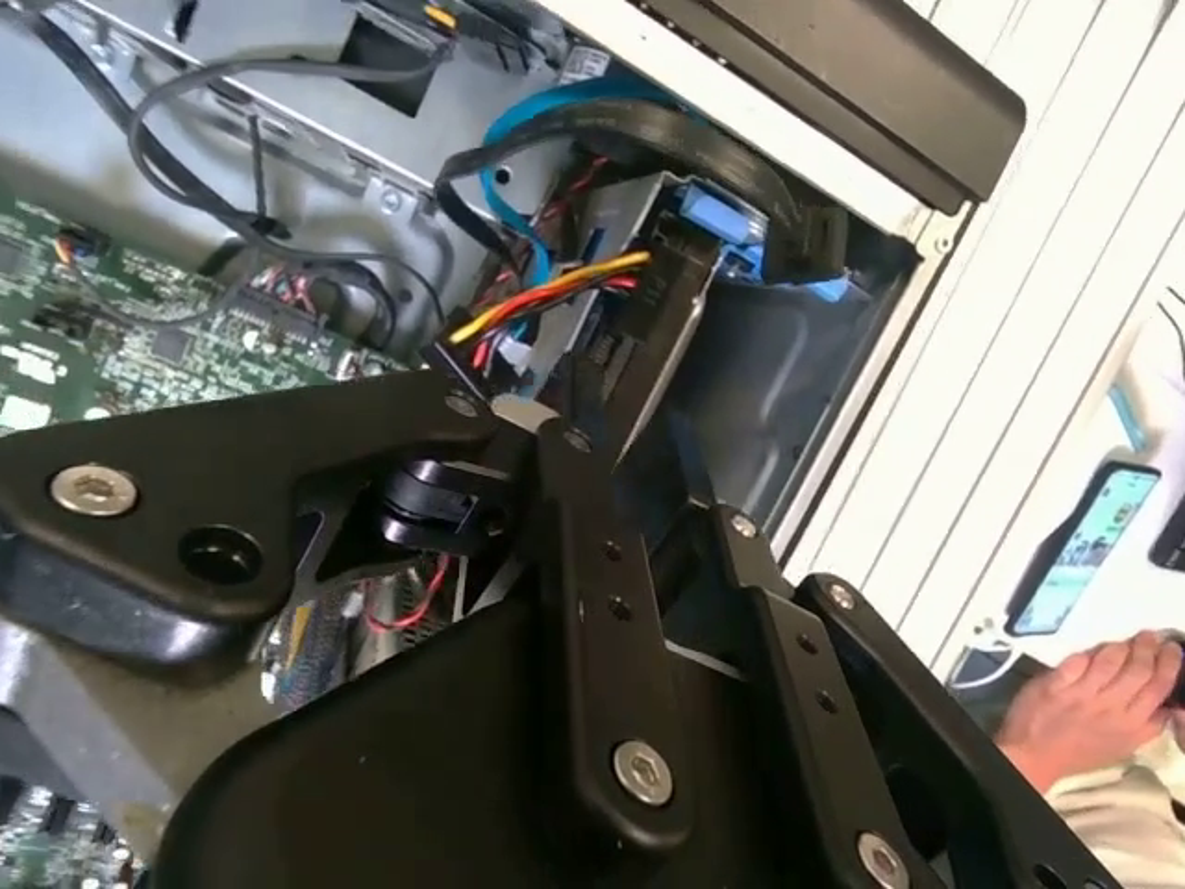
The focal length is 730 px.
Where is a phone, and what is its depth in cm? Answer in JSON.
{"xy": [1063, 565], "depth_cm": 58.2}
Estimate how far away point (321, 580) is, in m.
0.092
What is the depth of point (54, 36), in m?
0.226
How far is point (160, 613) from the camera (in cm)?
6.1
